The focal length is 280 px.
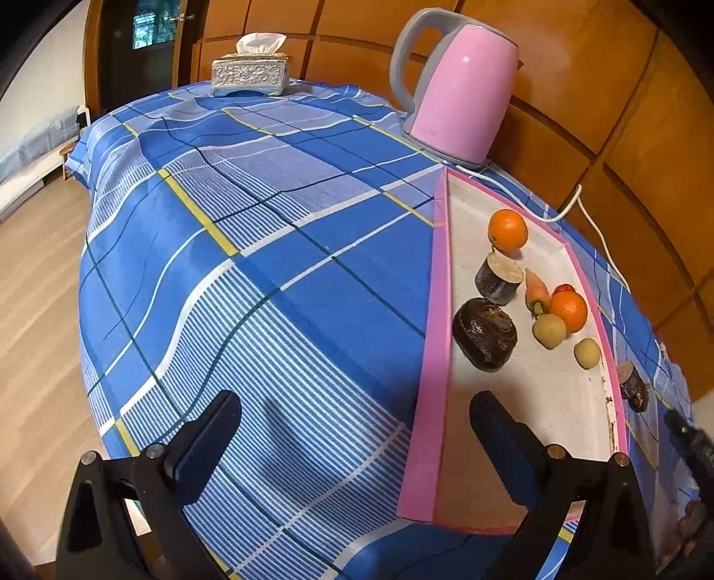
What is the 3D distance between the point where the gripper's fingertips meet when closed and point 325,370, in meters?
0.02

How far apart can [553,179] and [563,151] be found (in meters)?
0.07

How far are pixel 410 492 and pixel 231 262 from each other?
15.8 centimetres

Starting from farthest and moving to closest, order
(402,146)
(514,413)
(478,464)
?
(402,146) > (514,413) > (478,464)

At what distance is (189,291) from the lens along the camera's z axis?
0.15m

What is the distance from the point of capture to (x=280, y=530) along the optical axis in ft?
0.40

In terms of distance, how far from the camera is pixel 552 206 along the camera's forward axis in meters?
0.43

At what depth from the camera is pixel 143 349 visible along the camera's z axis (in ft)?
0.52

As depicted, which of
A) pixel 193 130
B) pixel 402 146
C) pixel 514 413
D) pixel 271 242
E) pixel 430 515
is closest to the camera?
pixel 430 515

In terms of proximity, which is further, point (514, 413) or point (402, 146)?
point (402, 146)

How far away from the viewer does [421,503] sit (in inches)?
3.28

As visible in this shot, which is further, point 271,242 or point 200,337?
point 271,242

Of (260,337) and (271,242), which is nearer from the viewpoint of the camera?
(260,337)

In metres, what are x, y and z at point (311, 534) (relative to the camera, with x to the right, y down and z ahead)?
(-0.026, 0.134, 0.122)

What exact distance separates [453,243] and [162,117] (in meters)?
0.46

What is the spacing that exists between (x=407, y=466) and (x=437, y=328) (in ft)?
0.23

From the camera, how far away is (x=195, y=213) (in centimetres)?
17.1

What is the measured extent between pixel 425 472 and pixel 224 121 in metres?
0.46

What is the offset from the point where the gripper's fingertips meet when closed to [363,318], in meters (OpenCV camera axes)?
(0.005, -0.030, 0.024)

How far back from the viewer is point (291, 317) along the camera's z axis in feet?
0.47

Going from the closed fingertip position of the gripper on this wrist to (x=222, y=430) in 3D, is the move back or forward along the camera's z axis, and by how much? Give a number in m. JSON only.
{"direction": "back", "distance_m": 0.044}

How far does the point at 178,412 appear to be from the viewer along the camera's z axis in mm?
147

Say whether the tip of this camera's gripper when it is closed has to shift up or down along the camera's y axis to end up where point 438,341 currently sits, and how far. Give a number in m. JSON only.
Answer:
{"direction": "up", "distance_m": 0.020}

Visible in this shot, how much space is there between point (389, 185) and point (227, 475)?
0.933 feet

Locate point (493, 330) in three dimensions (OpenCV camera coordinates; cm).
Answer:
(7.7, 1.1, 13.8)

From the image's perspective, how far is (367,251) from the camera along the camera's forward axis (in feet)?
0.62

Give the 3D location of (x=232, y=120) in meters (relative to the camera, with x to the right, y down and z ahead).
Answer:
(-0.183, -0.285, 0.308)
